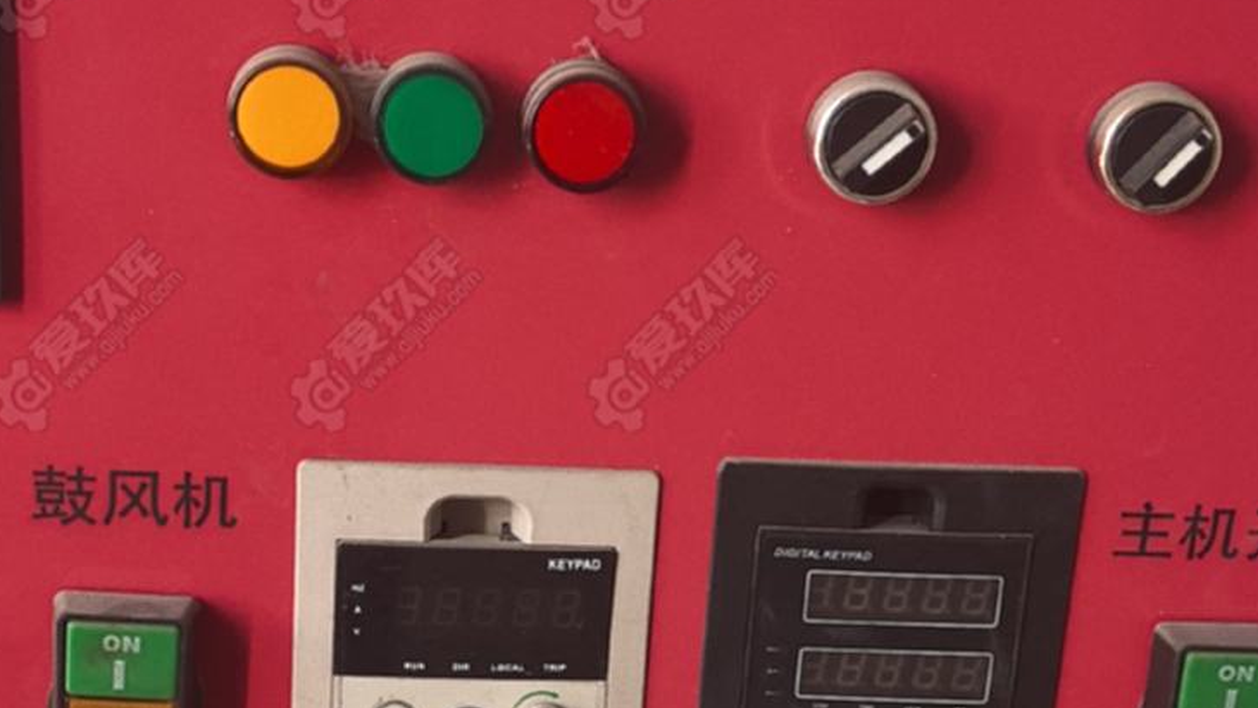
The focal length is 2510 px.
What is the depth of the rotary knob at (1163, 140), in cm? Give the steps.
Edge pixels: (1088, 147), (1222, 147)
Real size ~ 3.2 cm
Apparent size = 1222 - 1088 = 134 px
Depth = focal length * real size / apparent size = 2510 * 3.2 / 134 = 59.9 cm
